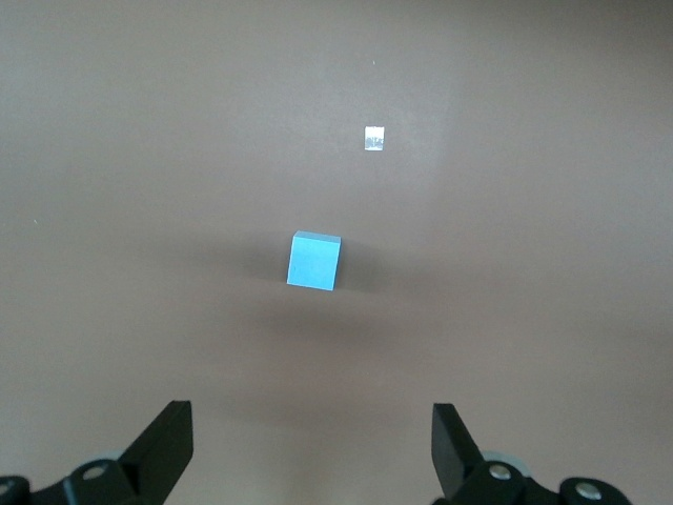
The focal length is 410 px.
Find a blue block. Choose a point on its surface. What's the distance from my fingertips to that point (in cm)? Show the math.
Where the fingertips would meet: at (314, 411), depth ~ 16.4 cm
Blue block: at (313, 261), depth ~ 51.5 cm
Ahead = object depth - fingertip depth = 51.5 - 16.4 = 35.1 cm
Right of the fingertips ~ -2.2 cm
Down from the fingertips ~ -5.7 cm
Distance = sqrt(ahead**2 + right**2 + down**2) = sqrt(35.1**2 + (-2.2)**2 + (-5.7)**2) = 35.6 cm
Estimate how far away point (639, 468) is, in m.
0.639
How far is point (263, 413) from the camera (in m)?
0.621
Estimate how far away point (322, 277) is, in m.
0.521
